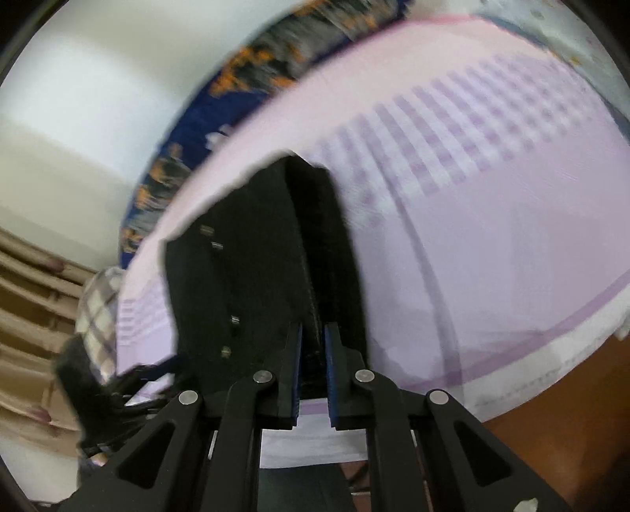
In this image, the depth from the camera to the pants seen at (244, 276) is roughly 6.4 inches.
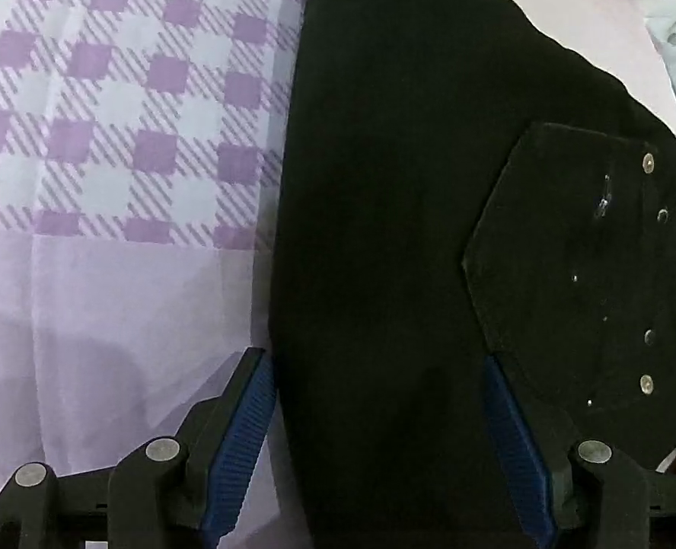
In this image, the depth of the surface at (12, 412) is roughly 3.7 inches.
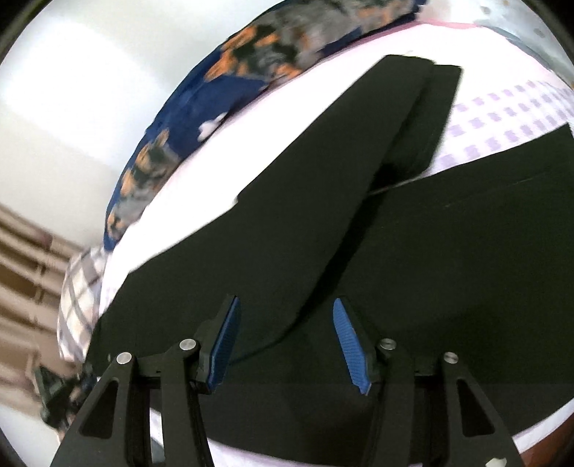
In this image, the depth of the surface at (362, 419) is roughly 3.8 inches.
